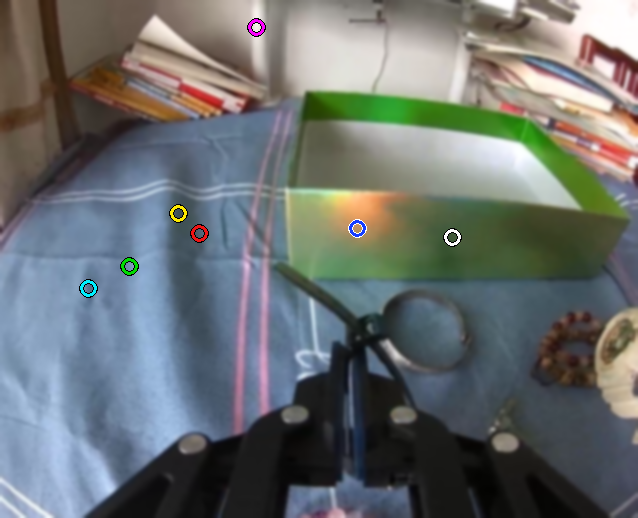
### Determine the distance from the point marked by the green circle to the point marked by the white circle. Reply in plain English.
My estimate is 244 millimetres.

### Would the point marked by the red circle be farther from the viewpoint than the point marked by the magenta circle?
no

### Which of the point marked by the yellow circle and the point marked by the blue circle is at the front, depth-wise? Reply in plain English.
The closer one is the point marked by the blue circle.

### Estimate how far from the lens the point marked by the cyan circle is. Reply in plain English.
Approximately 219 millimetres.

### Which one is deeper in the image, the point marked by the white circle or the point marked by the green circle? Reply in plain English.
Looks like the point marked by the green circle.

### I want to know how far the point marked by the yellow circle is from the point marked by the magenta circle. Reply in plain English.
About 354 millimetres, straight-line.

